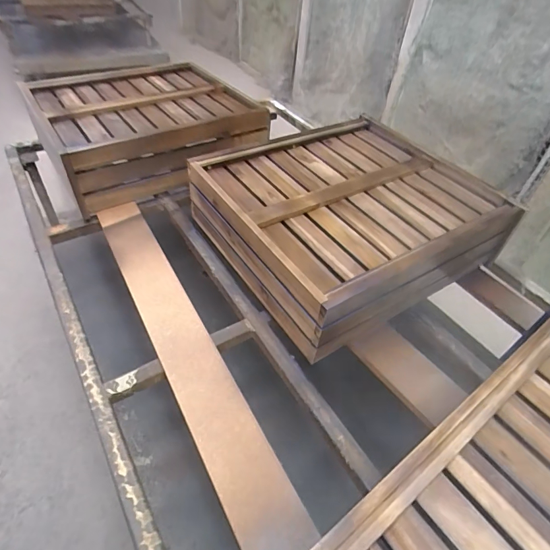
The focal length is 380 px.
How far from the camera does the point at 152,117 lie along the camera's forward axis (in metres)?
1.160

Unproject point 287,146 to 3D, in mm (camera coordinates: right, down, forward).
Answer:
(33, -348, 1033)

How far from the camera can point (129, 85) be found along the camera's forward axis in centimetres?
134.0

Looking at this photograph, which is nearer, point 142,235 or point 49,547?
point 142,235

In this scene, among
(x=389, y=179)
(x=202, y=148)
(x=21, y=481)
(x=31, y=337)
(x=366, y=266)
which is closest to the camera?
(x=366, y=266)

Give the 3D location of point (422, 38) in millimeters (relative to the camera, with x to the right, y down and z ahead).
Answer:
(861, -1381, 2238)

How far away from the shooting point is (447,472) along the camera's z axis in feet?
1.496

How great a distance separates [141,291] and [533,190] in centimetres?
209.3

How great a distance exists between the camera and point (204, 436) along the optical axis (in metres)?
0.626

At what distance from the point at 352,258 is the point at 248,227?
0.213 metres

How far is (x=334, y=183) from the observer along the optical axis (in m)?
0.921

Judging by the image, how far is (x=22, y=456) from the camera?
1335 millimetres

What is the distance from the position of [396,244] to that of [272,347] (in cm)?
32.6

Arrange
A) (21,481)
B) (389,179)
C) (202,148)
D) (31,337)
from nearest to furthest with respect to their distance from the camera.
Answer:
(389,179), (202,148), (21,481), (31,337)

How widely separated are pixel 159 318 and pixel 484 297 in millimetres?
814

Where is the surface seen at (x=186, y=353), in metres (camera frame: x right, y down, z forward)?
(-0.170, 0.151, 0.736)

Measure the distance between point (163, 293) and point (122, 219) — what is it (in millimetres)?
301

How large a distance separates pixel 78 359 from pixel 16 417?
3.161 feet

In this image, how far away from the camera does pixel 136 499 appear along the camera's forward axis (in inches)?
22.74

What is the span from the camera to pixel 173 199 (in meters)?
1.146

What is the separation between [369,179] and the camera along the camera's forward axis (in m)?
0.914

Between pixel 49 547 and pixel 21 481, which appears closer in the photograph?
pixel 49 547

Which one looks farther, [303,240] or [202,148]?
[202,148]
